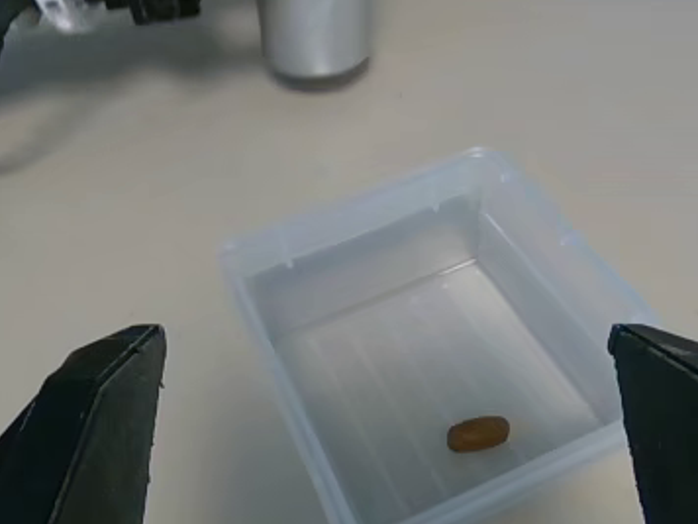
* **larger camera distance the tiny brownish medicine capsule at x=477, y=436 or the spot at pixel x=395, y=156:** spot at pixel x=395, y=156
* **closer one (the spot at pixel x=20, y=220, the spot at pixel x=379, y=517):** spot at pixel x=379, y=517
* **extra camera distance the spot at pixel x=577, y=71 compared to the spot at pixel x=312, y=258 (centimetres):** 10.6
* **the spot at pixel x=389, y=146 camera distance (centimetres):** 35.9
